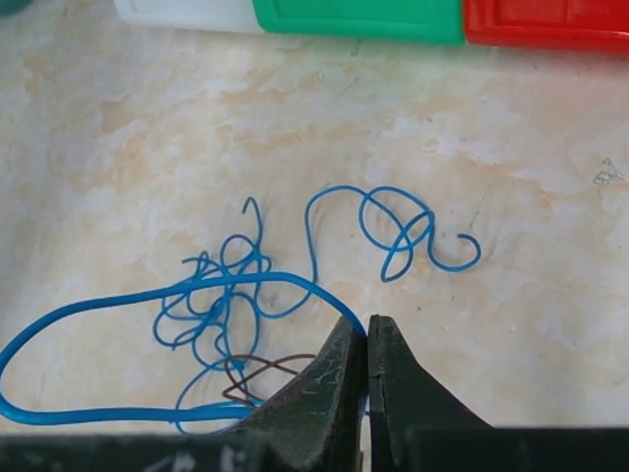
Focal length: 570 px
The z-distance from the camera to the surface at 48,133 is 45.5 centimeters.
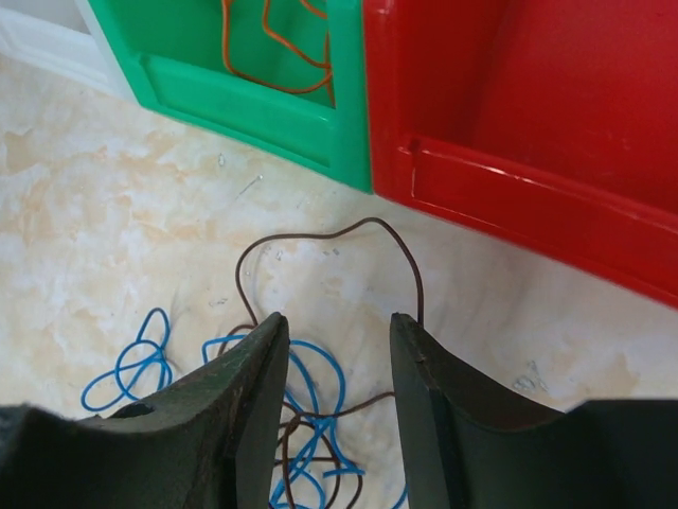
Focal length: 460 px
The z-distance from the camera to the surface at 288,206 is 20.8 centimeters.
